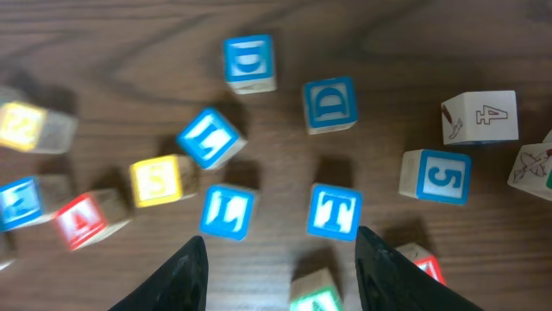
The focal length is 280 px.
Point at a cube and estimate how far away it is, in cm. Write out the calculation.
Location: (435, 171)
Edge pixels: (432, 200), (438, 151)
Size in the image = √((438 - 432)² + (200 - 151)²) = 49 px
Real size ≈ 3.0 cm
Distance = focal length × real size / size in the image = 280 × 3.0 / 49 = 17.1 cm
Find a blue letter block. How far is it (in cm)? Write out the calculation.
Location: (210, 139)
Edge pixels: (193, 158), (228, 122)
Size in the image = √((228 - 193)² + (158 - 122)²) = 50 px
Real size ≈ 3.3 cm
Distance = focal length × real size / size in the image = 280 × 3.3 / 50 = 18.5 cm
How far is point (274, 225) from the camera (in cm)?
20.6
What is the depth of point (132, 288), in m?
0.212
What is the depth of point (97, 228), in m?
0.186
